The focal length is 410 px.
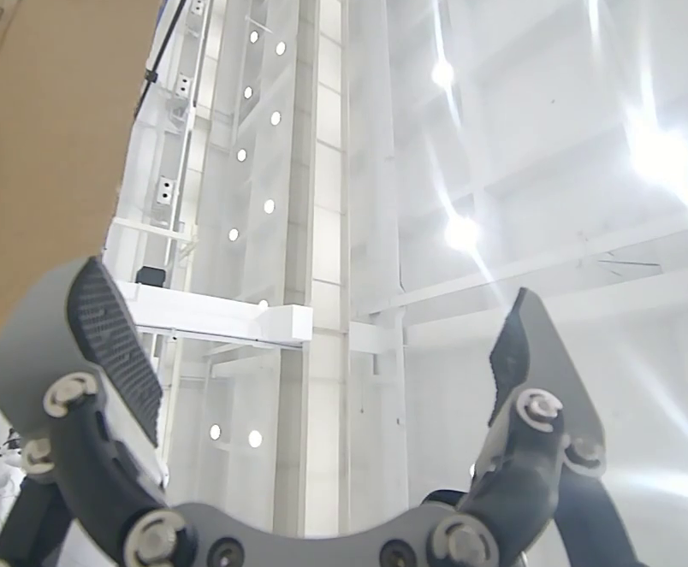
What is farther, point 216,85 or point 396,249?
point 216,85

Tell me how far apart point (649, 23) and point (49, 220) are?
179.42 inches

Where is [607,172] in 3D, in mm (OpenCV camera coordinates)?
(2233, -943, 3542)

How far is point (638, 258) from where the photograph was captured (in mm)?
3517

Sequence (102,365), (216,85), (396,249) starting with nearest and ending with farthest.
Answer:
(102,365), (396,249), (216,85)

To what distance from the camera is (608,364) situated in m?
3.521

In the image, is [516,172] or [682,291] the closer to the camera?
[682,291]

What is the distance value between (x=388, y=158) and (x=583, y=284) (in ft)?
8.259

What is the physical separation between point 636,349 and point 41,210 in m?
4.103

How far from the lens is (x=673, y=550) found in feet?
9.908

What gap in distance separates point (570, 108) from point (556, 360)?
433.2 cm

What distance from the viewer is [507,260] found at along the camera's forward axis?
13.440ft

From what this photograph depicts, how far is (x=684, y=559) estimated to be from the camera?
2.955m

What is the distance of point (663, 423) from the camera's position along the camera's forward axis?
126.07 inches

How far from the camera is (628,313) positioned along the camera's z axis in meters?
3.454

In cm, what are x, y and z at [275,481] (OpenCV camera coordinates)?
(-85.6, 252.5, 516.4)

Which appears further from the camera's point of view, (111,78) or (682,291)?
(682,291)

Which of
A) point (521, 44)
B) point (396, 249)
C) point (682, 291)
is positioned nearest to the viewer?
point (682, 291)

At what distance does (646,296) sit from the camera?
3367mm

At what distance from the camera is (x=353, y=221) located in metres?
5.319

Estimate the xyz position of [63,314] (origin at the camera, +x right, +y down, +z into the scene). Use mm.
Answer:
(-60, 7, 83)

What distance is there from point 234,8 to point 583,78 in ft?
19.103

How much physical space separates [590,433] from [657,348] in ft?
13.232
